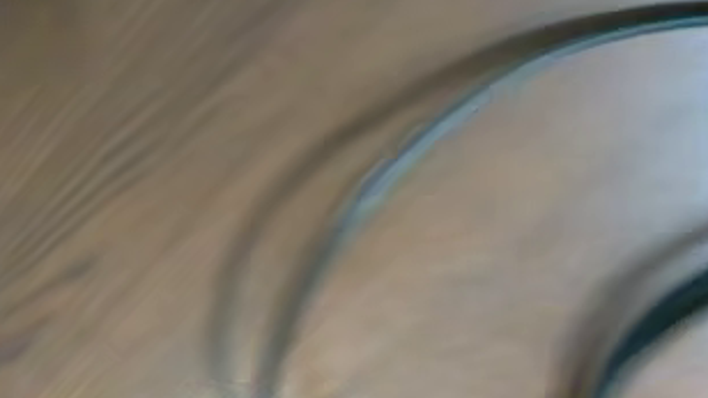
**What's the length of the vector from the point at x=453, y=238 to the point at x=626, y=60?
1. 0.044 metres
2. 0.075 metres
3. 0.215 metres
4. 0.127 metres**
2

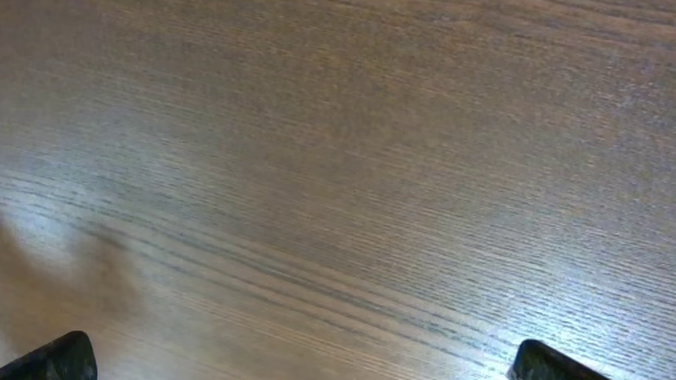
**What's the length of the vector from the point at x=558, y=122 to the point at x=654, y=238?
1. 0.124 metres
2. 0.070 metres**
2

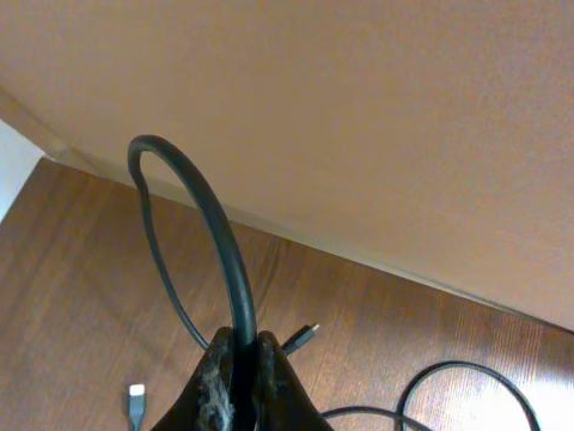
**What's the length of the vector from the point at x=232, y=117 to the point at x=160, y=375?
1. 0.567 metres
2. 0.325 metres
3. 0.989 metres**
2

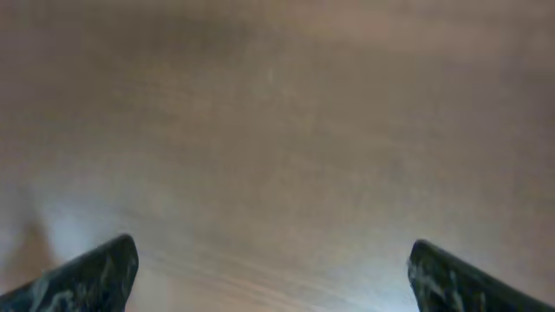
**What's the length of the vector from the point at x=43, y=228 to the point at x=412, y=273?
1. 0.386 metres
2. 0.190 metres**
1

